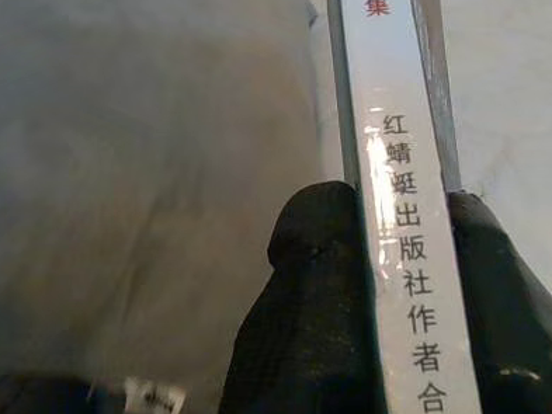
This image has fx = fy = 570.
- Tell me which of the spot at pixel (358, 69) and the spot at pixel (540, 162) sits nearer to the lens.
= spot at pixel (358, 69)
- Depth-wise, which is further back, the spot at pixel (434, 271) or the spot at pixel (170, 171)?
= spot at pixel (170, 171)
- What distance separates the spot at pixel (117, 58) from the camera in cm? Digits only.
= 21.2
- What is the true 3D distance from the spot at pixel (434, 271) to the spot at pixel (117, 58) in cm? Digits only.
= 17.7
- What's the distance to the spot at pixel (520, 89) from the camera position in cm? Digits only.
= 38.0
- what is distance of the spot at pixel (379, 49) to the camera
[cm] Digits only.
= 8.0
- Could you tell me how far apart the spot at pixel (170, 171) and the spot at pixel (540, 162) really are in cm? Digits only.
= 23.7
